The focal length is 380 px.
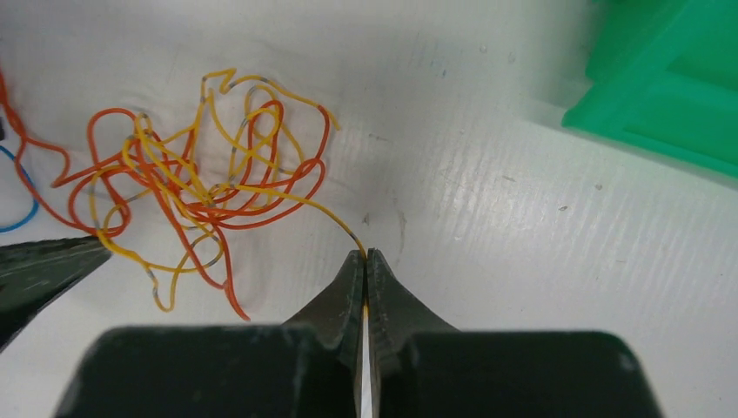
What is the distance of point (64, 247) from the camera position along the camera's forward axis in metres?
0.124

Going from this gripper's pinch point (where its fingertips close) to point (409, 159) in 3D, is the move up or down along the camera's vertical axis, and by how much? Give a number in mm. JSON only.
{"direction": "up", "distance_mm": 41}

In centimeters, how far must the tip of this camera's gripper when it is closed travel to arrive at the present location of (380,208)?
2.8

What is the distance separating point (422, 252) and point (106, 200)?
15.1cm

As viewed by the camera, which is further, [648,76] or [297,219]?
[297,219]

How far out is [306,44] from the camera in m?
0.159

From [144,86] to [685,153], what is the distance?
8.46 inches

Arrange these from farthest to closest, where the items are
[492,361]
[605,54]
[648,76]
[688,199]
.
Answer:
1. [688,199]
2. [605,54]
3. [648,76]
4. [492,361]

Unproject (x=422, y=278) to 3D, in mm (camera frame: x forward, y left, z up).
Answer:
(173, -24, -30)

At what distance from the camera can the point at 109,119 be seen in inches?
6.70

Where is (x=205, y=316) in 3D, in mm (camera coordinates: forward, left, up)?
(185, 81, -51)

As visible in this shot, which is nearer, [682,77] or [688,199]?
[682,77]

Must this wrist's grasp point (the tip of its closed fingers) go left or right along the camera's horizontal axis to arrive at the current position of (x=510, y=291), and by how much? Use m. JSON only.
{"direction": "right", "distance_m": 0.065}

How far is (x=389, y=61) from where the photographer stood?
0.158 meters

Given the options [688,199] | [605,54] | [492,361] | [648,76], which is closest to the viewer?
[492,361]

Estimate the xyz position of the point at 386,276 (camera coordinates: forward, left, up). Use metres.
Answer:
(0.111, -0.005, -0.019)

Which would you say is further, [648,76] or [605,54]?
[605,54]

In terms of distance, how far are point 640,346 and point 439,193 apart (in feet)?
0.384

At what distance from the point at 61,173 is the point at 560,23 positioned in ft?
0.762

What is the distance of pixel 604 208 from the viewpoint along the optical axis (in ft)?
0.531

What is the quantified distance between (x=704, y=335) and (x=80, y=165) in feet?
0.977

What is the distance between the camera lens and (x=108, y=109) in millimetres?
169

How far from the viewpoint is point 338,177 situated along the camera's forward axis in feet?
0.550

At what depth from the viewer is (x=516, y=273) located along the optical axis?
0.556 feet

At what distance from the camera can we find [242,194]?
17.0 centimetres

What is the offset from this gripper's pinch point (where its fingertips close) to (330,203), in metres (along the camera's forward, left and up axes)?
(0.021, 0.017, 0.022)

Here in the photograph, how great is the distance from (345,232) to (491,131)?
0.077 metres
